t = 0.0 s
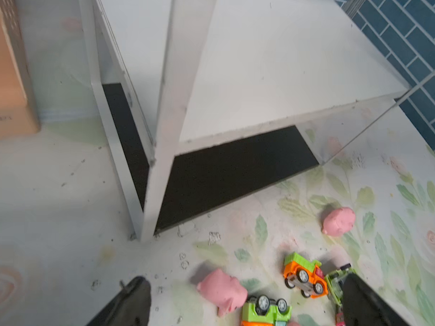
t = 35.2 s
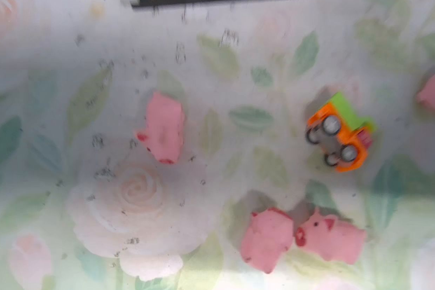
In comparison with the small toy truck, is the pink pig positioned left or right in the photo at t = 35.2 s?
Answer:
left
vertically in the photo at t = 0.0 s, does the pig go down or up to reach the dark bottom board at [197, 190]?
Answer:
up
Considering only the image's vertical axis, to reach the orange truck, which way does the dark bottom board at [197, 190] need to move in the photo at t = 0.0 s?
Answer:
down
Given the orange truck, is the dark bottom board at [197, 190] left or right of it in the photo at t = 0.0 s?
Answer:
left
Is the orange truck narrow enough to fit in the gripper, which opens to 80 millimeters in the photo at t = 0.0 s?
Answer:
yes
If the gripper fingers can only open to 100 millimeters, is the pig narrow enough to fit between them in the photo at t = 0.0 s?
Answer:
yes
